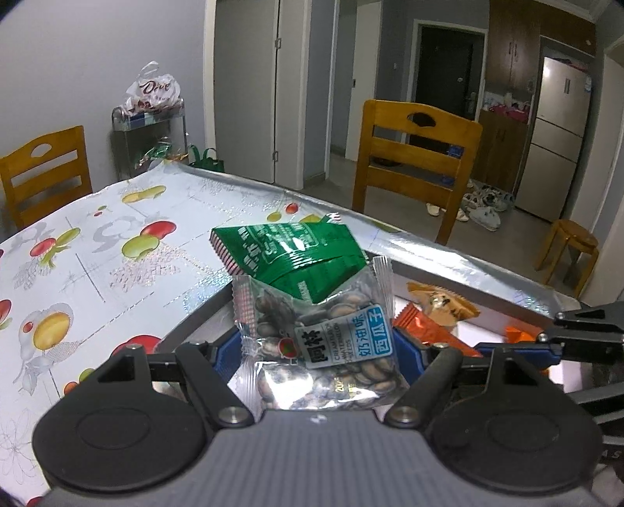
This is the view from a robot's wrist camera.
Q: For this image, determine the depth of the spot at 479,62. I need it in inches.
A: 101.4 inches
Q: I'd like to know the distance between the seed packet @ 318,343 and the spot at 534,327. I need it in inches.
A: 8.2 inches
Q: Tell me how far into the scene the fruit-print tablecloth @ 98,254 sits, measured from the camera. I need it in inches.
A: 12.1 inches
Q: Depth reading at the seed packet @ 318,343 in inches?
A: 5.2 inches
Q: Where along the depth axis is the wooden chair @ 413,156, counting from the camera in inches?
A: 36.6 inches
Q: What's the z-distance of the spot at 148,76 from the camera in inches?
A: 36.2 inches
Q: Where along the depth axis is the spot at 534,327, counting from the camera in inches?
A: 8.0 inches
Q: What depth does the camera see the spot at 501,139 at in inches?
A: 102.1 inches
